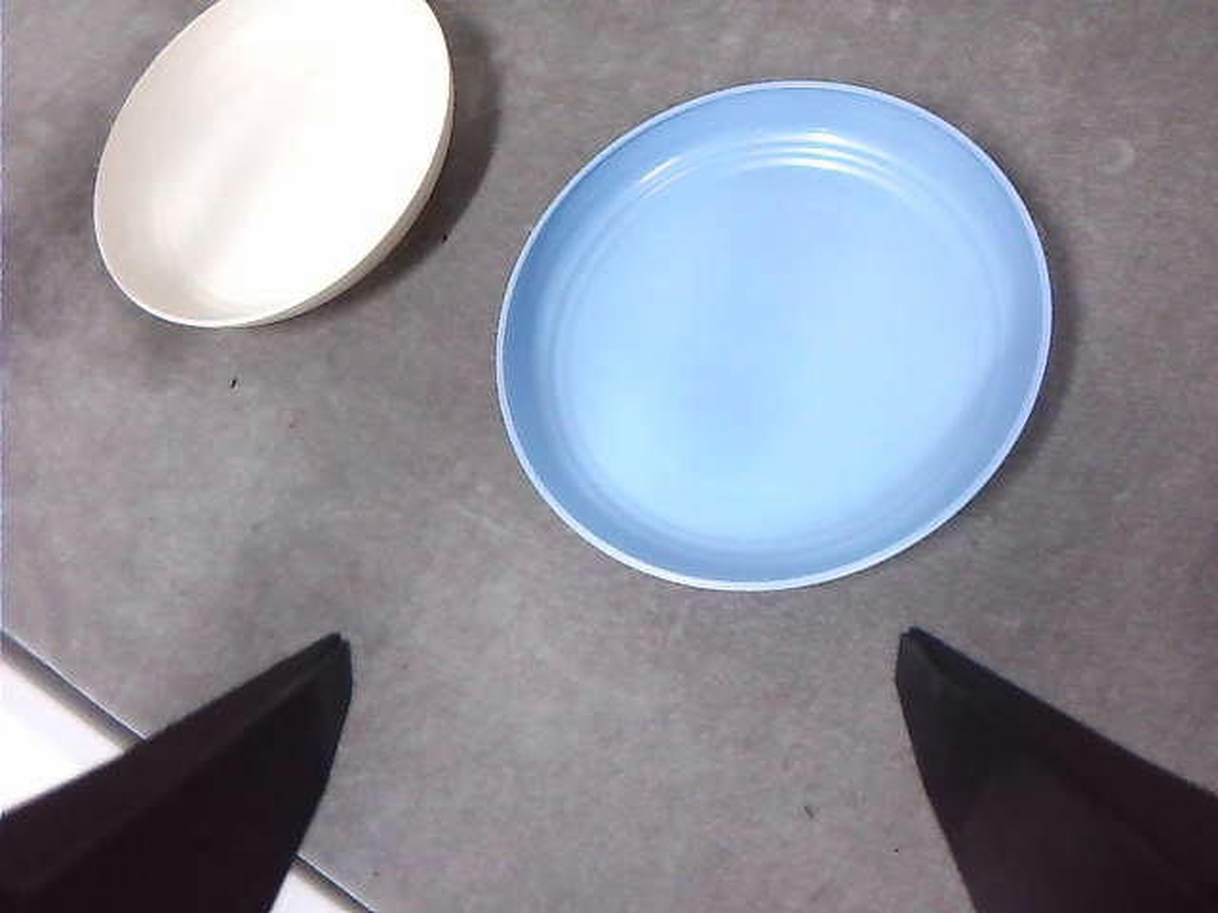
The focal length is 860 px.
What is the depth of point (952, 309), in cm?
31.2
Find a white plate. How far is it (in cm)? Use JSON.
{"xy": [276, 156], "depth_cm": 43.4}
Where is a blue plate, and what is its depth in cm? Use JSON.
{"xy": [775, 333], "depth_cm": 33.2}
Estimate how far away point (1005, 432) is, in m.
0.277
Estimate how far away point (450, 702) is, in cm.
33.0
